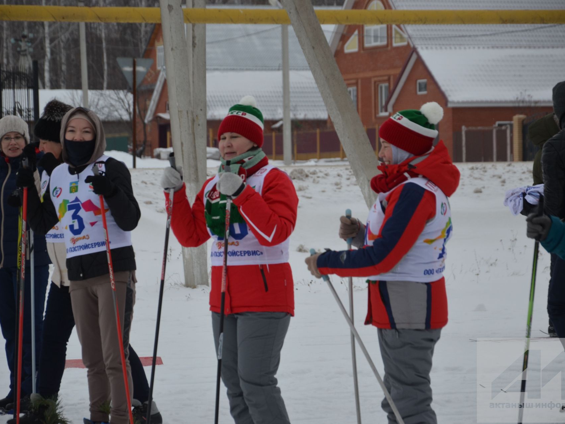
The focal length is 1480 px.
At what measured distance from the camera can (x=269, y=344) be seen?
6746 mm

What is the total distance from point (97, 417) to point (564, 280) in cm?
273

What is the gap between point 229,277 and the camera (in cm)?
697

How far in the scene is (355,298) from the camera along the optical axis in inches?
677

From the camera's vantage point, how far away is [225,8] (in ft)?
61.0

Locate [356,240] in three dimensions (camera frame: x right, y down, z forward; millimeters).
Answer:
(377, 143, 7507)

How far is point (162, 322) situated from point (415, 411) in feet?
28.7

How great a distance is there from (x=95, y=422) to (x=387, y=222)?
8.65ft

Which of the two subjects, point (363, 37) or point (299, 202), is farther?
point (363, 37)

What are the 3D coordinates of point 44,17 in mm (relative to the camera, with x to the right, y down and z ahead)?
(-2905, -2374, 18025)

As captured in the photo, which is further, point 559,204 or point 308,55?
point 308,55

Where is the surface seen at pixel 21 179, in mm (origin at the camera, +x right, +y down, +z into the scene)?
(-1450, -181, 8223)

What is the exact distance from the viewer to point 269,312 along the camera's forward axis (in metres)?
6.79

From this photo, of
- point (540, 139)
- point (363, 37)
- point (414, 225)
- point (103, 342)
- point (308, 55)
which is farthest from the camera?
point (363, 37)

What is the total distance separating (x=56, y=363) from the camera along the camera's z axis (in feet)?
27.9

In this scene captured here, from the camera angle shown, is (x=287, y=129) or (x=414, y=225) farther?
(x=287, y=129)

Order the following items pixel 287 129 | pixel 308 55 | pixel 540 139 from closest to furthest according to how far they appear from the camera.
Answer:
pixel 540 139, pixel 308 55, pixel 287 129

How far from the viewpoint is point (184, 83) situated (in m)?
17.0

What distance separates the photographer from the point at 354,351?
750 centimetres

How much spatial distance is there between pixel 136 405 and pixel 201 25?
1077cm

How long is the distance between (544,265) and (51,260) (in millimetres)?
14243

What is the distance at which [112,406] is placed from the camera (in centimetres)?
790

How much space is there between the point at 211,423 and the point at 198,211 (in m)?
1.82
